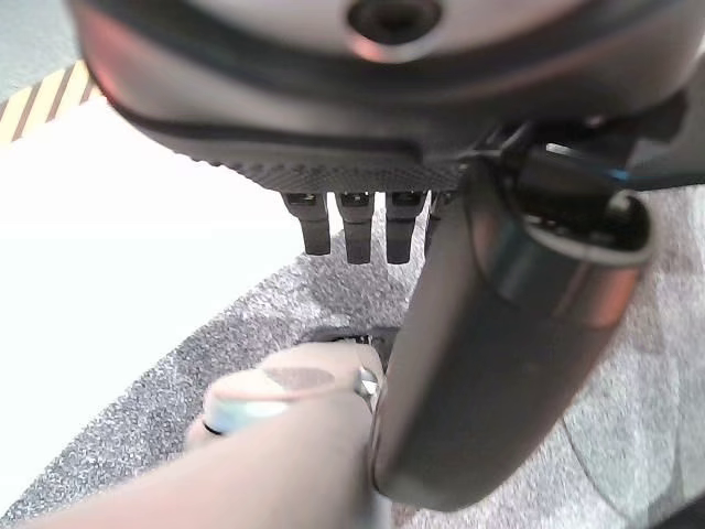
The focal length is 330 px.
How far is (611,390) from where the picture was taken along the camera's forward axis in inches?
20.48

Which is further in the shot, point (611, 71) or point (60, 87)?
point (60, 87)

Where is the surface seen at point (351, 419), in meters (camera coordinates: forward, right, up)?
(0.143, -0.008, -0.060)

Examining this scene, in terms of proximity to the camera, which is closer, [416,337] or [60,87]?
[416,337]

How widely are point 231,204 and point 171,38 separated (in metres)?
0.508

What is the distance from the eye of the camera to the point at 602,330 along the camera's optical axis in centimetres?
5.2

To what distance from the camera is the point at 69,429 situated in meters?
0.449

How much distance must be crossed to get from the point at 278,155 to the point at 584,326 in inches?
2.34

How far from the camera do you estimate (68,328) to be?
46.6 cm

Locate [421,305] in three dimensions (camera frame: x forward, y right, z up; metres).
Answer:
(0.068, 0.010, -0.006)

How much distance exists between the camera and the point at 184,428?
0.463 metres

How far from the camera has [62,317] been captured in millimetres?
467

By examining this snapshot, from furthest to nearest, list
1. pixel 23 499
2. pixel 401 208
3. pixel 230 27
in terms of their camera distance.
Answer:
1. pixel 23 499
2. pixel 401 208
3. pixel 230 27

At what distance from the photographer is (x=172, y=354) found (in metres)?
0.475

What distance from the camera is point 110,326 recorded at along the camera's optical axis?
472 mm

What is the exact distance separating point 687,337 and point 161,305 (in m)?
0.822

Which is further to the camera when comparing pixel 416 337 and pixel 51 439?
pixel 51 439

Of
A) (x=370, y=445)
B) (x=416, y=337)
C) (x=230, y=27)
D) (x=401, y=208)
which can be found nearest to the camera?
(x=230, y=27)

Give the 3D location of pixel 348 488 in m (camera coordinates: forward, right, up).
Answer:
(0.094, -0.006, -0.058)

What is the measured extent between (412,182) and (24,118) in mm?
719

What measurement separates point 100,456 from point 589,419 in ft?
2.289

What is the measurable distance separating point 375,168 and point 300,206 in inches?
3.26

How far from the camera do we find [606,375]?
0.522 m
